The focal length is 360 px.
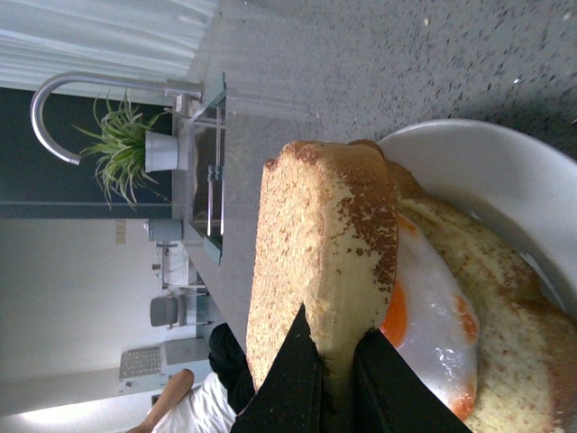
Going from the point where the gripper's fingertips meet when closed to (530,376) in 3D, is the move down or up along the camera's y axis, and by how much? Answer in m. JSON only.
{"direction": "down", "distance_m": 0.028}

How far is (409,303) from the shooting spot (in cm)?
14.8

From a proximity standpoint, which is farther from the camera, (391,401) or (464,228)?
(464,228)

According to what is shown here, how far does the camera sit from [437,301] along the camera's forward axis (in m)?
0.14

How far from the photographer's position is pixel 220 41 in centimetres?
72.2

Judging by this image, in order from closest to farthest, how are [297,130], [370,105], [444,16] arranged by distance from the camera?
[444,16] → [370,105] → [297,130]

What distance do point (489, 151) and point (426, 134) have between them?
0.099 feet

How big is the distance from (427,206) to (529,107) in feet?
0.17

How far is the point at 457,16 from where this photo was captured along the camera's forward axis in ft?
0.56

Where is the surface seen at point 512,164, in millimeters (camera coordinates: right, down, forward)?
(74, -19, 118)

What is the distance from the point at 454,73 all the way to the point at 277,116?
0.27 m

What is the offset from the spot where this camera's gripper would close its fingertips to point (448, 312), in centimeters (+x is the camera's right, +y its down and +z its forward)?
(5.2, 1.2, 3.3)

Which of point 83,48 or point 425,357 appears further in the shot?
point 83,48

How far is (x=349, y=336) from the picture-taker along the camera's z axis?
0.08m

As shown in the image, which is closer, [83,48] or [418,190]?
[418,190]

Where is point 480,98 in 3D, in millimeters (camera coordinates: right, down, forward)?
(85, -54, 158)

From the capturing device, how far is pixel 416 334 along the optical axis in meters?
0.15

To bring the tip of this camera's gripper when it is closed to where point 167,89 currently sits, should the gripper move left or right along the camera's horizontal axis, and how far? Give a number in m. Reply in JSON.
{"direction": "left", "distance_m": 0.309}

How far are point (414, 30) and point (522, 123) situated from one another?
0.09 metres

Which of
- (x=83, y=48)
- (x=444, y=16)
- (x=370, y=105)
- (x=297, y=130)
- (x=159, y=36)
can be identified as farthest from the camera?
(x=83, y=48)

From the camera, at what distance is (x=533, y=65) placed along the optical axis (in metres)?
0.14

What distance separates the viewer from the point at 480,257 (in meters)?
0.13

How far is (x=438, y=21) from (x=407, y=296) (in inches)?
5.46

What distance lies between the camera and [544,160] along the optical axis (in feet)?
0.35

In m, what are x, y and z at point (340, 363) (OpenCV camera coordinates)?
(0.011, 0.030, 0.074)

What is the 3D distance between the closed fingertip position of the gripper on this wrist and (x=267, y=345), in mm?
51

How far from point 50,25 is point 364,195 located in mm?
1087
